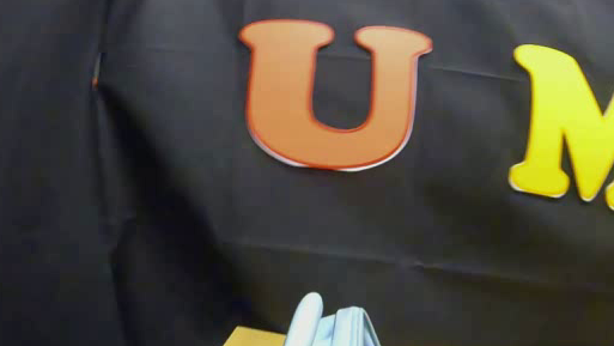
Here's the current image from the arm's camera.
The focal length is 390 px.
range to the point at (420, 298): 22.8 inches
camera range to the point at (170, 206): 25.2 inches
the point at (158, 273) depth estimate: 25.3 inches
point-to-point distance the point at (52, 284)–the point at (157, 24): 22.1 inches
greater camera distance (the point at (157, 24), the point at (52, 284)): the point at (157, 24)
the point at (437, 222) distance from viewpoint: 22.8 inches
est. distance the point at (437, 222) to the point at (420, 298): 5.7 inches
the point at (487, 17) camera range: 22.2 inches
